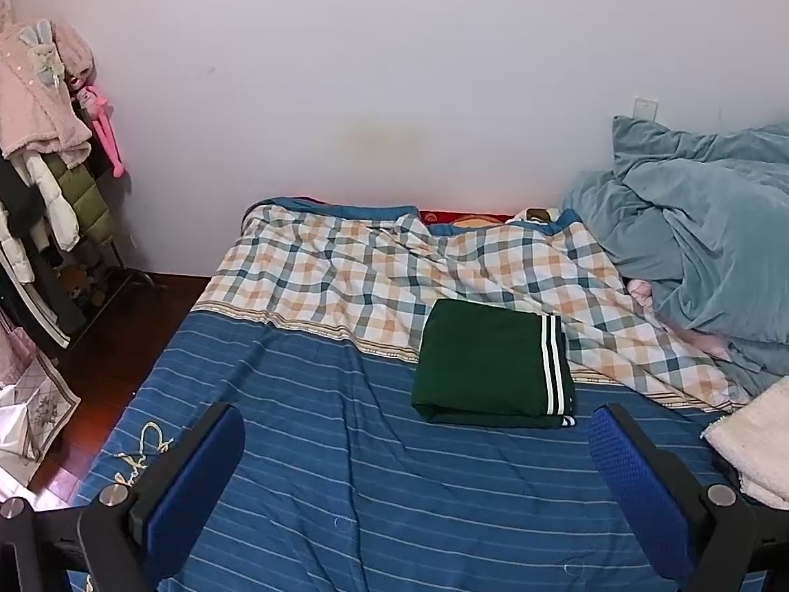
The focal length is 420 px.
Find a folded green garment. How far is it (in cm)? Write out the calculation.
Location: (491, 372)
Edges: (417, 358), (569, 372)
Size in pixels = √((569 - 417)² + (372 - 358)²) = 153 px
Physical size ≈ 29.5 cm
Distance = focal length × physical size / size in pixels = 420 × 29.5 / 153 = 81.0 cm
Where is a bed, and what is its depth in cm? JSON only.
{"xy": [412, 537], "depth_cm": 59.4}
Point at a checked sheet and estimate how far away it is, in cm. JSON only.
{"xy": [384, 269], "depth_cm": 112.8}
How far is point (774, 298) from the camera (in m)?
0.641
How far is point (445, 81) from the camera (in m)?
1.110
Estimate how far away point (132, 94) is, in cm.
120.5
